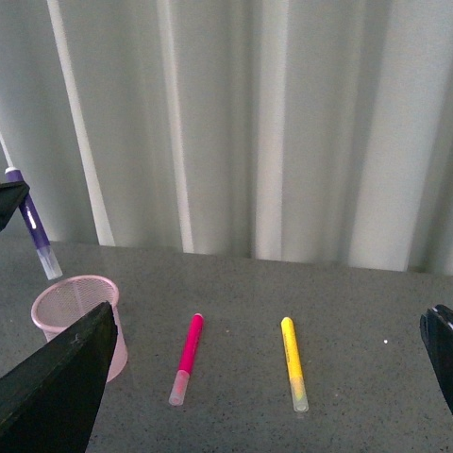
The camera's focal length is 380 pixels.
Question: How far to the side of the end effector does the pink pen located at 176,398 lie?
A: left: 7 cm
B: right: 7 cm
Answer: A

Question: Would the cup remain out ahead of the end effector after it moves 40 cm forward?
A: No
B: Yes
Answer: A

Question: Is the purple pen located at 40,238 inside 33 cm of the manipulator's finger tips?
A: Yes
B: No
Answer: B

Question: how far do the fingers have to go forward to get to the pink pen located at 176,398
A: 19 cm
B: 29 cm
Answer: A

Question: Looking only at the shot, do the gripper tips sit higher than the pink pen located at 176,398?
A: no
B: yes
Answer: B

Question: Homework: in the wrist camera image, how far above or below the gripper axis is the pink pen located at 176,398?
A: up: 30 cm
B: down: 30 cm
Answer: B

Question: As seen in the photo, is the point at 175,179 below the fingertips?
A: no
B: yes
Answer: A

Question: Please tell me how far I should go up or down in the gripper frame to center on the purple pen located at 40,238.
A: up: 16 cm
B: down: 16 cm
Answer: B

